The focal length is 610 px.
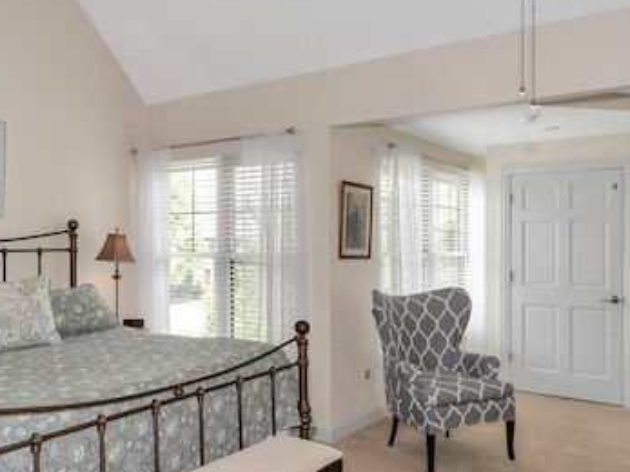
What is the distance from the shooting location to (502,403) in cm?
406

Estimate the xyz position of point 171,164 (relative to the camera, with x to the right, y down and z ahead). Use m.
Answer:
(-1.21, -0.59, 5.08)

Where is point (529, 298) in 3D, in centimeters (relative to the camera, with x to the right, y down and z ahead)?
(203, 61, 600)

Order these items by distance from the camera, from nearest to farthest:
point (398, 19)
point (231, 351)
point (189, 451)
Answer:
point (189, 451) < point (231, 351) < point (398, 19)

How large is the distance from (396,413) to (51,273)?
275 cm

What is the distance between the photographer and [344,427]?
449 cm

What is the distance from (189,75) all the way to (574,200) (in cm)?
360

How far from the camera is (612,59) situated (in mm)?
3505

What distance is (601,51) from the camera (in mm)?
3528

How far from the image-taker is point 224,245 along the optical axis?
15.9ft

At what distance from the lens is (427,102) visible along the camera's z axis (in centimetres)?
402

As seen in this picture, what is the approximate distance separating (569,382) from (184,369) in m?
4.22

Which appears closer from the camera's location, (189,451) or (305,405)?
(189,451)

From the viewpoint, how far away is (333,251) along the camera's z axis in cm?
445

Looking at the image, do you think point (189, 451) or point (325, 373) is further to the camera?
point (325, 373)

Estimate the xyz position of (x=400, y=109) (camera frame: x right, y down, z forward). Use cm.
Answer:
(54, -81, 410)

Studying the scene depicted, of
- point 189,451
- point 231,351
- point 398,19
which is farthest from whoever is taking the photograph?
point 398,19

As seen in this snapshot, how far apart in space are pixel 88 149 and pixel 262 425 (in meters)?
2.86

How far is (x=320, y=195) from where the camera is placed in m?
4.45

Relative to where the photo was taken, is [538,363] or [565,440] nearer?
[565,440]

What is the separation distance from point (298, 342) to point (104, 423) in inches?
50.6

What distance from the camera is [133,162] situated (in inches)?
207

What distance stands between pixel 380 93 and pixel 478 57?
0.66m
